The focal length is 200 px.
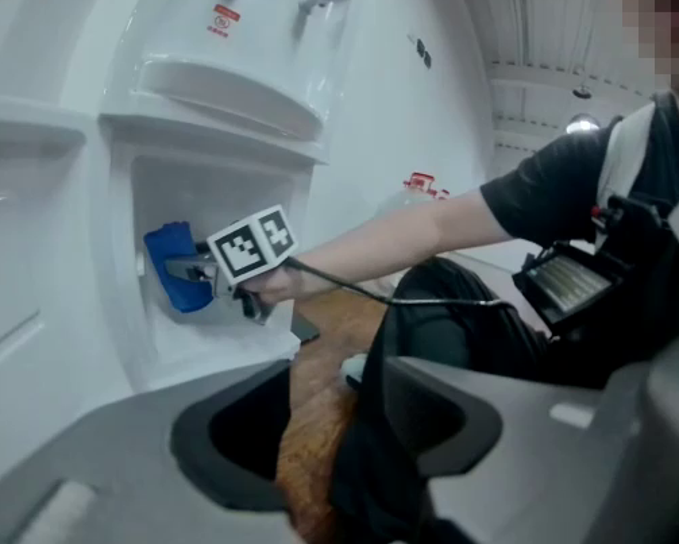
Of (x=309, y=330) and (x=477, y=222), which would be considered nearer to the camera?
(x=477, y=222)

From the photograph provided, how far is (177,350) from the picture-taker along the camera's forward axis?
0.285 meters

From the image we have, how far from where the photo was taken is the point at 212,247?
8.32 inches

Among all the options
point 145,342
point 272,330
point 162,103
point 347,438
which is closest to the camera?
point 162,103

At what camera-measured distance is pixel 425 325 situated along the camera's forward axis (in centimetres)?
29.0

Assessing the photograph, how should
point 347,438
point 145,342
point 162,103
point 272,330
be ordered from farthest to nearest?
point 272,330, point 347,438, point 145,342, point 162,103

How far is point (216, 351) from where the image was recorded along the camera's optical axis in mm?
328

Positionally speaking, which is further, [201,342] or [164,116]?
[201,342]

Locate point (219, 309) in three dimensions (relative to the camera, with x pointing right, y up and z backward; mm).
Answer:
(-236, -77, -361)

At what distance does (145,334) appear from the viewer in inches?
8.08

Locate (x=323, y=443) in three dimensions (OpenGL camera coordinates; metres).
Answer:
(-0.022, -0.275, -0.273)

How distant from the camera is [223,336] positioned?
358 millimetres

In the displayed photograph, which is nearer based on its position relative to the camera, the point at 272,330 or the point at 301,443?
the point at 301,443

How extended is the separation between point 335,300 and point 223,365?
0.443 metres

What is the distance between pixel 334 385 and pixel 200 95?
0.493 m

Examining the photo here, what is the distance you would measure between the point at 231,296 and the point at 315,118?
26.2 centimetres

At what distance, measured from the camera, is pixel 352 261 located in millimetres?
269

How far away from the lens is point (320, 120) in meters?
0.245

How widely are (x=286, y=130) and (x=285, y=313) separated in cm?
33.7

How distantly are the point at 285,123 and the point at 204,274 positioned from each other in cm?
22.9

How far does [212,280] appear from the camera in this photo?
0.804ft

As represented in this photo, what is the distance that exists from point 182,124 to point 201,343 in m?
0.353

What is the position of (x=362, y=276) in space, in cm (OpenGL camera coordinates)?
(3.2, -0.6, -27.9)
